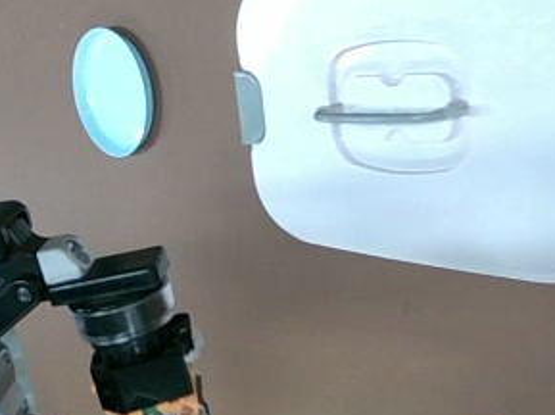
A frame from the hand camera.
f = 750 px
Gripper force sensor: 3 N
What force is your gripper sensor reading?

My gripper force sensor reads 3 N.

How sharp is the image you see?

Slightly soft and low resolution

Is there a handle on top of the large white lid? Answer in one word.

Yes

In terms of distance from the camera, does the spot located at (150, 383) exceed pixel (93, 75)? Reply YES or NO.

NO

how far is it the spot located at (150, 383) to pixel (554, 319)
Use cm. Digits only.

49.9

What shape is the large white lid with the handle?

Rectangular with rounded corners

